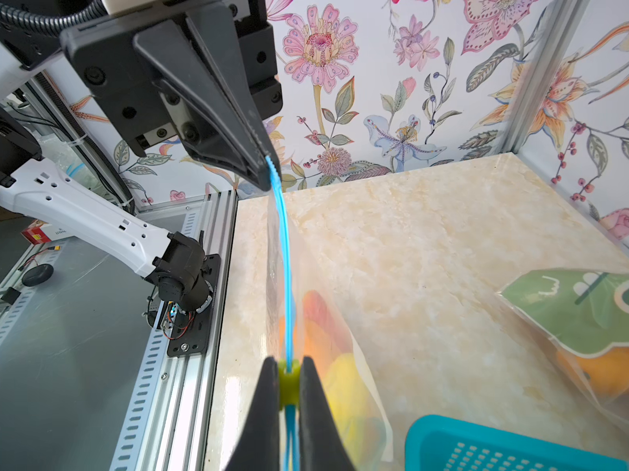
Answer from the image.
Estimate the distance from the camera to the little yellow-green slider at pixel x=289, y=381.
A) 8.7 centimetres B) 13.7 centimetres

A)

From the camera, how far is the spot at pixel x=386, y=353?
A) 42.0 centimetres B) 71.9 centimetres C) 24.6 centimetres D) 123.0 centimetres

A)

How far is the spot at pixel x=444, y=296 from where the picture was taken?
A) 94.1 centimetres B) 46.7 centimetres

B)

Need the farther of the spot at pixel x=192, y=84 and the spot at pixel x=358, y=133 from the camera.
A) the spot at pixel x=192, y=84 B) the spot at pixel x=358, y=133

B)

From the camera, how far is the spot at pixel x=431, y=204?
A) 16.9 centimetres B) 60.1 centimetres C) 31.9 centimetres

B)

If I'm looking through this camera, how far away is the spot at pixel x=251, y=417?
A) 14.7 centimetres B) 6.9 centimetres

B)

How far from the camera would you say the spot at pixel x=354, y=52 is?
A) 191.0 centimetres B) 100.9 centimetres C) 53.3 centimetres

C)

If I drew a straight line from the spot at pixel x=386, y=353 to the little yellow-green slider at pixel x=289, y=381, how long would it be?
A) 83.3 centimetres B) 37.4 centimetres C) 55.8 centimetres

B)

